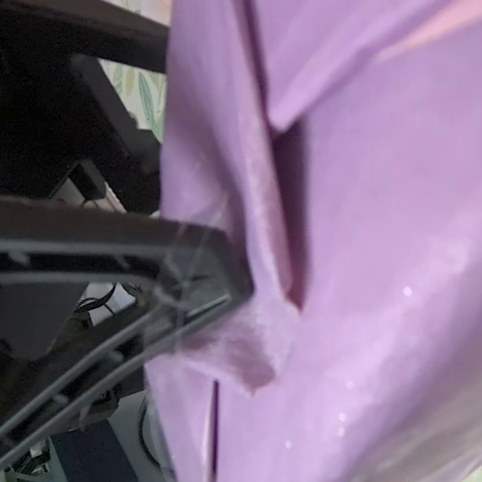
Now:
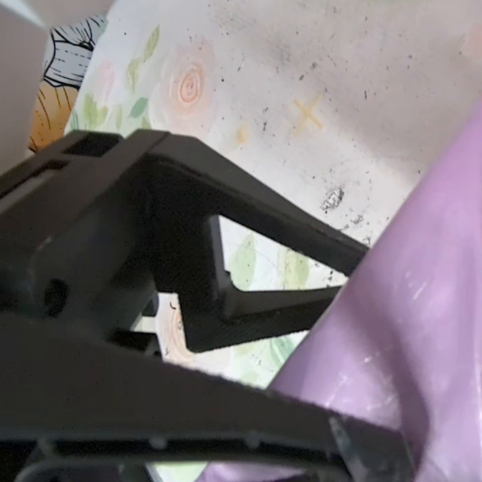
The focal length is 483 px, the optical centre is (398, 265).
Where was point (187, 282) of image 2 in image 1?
[85, 140]
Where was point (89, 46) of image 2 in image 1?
out of view
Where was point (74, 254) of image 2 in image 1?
out of view
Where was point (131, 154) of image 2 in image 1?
out of view
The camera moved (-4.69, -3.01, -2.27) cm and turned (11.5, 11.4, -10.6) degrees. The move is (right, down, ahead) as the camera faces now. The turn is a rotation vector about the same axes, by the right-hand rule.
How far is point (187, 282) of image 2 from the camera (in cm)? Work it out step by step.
Same point in image 1: (85, 140)
Lens distortion: small, but non-square pixels can throw off triangulation
Depth by eye ~ 14.9 cm
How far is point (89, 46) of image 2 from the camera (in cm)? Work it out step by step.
Same point in image 1: out of view, so can't triangulate
Depth by eye ~ 52.3 cm
